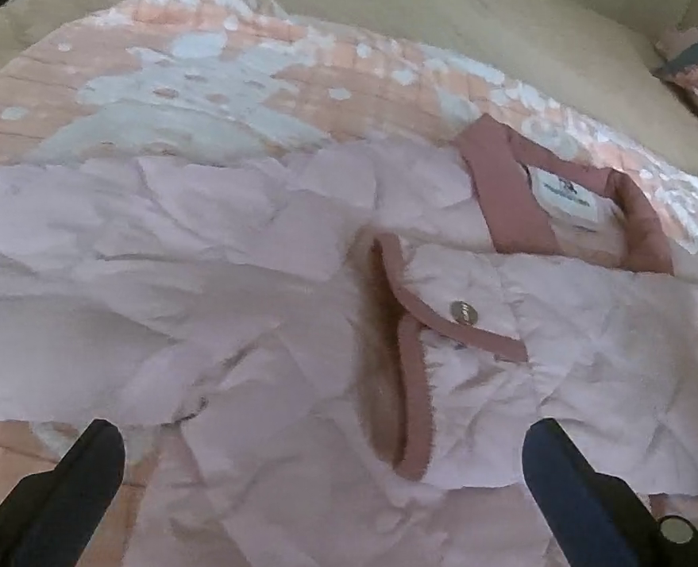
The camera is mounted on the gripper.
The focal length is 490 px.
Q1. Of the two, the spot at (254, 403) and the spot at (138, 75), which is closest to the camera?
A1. That would be the spot at (254, 403).

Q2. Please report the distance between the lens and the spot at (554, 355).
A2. It's about 0.254 m away.

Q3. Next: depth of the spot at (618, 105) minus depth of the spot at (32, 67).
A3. 0.364 m farther.

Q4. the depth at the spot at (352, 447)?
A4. That's 0.222 m.

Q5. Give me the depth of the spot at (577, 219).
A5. I'd estimate 0.408 m.

